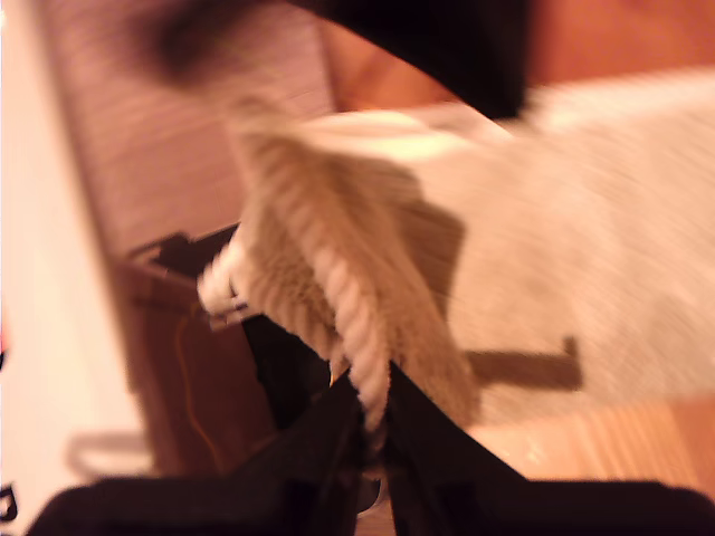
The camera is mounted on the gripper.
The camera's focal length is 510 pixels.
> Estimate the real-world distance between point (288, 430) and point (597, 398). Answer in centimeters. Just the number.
16.8
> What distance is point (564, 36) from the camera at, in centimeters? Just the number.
23.5
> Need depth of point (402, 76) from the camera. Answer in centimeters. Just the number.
23.9
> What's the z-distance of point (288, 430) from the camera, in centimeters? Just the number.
9.3
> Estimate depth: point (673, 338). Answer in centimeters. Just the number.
21.5
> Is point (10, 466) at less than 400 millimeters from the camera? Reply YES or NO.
YES
